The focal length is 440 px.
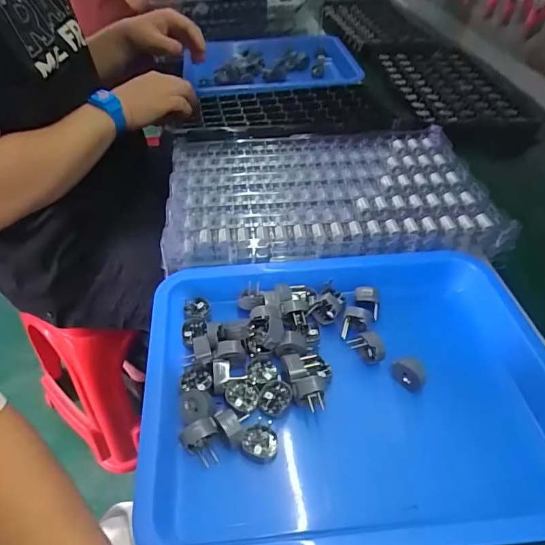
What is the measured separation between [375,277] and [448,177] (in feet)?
0.594

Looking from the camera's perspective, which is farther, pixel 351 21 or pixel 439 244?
pixel 351 21

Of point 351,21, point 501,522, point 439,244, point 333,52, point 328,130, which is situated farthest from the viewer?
point 351,21

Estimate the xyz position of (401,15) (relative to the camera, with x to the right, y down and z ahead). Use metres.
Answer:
(0.305, -0.613, 1.068)

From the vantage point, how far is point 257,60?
0.878m

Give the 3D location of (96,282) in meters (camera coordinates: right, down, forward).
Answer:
(-0.262, 0.014, 0.639)

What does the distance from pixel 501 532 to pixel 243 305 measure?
0.260 meters

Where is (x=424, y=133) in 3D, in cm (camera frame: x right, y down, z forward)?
(21.1, -19.3, 62.2)

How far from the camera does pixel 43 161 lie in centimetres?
54.0

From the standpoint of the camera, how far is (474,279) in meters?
0.447

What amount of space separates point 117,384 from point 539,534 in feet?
2.806

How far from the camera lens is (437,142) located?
0.605 m

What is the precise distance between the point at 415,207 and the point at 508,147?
373 mm

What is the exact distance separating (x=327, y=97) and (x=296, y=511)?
0.642 m

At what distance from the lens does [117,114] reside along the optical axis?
62.4cm

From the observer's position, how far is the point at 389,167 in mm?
562

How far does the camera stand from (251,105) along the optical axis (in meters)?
0.722

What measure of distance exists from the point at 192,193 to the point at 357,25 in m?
0.861

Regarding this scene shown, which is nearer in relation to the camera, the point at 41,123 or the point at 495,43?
the point at 41,123

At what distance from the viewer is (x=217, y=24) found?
94.6 cm

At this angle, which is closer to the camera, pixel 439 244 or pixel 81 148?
pixel 439 244

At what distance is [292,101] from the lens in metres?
0.740

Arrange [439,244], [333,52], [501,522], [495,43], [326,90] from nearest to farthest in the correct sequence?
[501,522] → [439,244] → [326,90] → [333,52] → [495,43]
